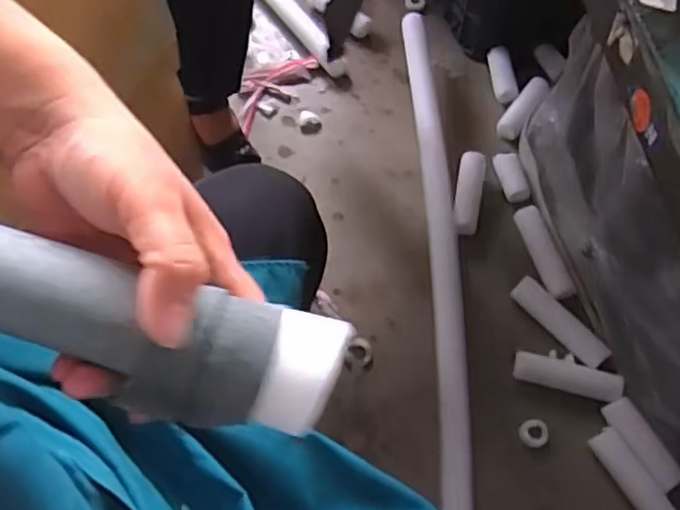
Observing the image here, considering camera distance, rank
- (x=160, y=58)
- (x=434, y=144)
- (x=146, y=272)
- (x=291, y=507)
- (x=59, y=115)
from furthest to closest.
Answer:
(x=434, y=144) → (x=160, y=58) → (x=291, y=507) → (x=59, y=115) → (x=146, y=272)

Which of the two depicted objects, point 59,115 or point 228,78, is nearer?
point 59,115

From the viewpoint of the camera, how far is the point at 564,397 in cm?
102.6

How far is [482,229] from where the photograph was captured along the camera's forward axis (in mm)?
1153

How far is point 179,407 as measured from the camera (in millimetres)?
251

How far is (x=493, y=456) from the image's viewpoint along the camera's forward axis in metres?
1.015

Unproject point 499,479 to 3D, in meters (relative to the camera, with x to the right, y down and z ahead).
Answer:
(0.242, 0.340, 1.004)

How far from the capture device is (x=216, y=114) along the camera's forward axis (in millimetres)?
1179

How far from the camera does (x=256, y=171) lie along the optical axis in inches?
23.83

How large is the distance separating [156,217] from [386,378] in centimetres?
85.9

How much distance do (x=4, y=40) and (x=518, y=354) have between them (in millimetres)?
932

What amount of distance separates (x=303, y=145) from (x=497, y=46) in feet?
1.424

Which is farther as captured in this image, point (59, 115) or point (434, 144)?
point (434, 144)

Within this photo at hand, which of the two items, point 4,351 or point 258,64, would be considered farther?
point 258,64

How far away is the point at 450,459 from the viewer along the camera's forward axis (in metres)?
1.011

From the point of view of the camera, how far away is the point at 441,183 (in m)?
1.213

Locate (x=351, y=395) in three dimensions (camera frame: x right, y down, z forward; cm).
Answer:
(1.8, 22.2, 105.2)

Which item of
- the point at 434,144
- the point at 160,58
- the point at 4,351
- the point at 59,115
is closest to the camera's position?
the point at 59,115

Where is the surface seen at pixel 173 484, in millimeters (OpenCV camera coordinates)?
(-109, 150, 436)

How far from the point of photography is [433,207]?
1195 mm

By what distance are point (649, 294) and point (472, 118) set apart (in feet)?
1.482

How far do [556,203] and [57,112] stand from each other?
1.007 meters

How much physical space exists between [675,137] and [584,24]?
0.728m
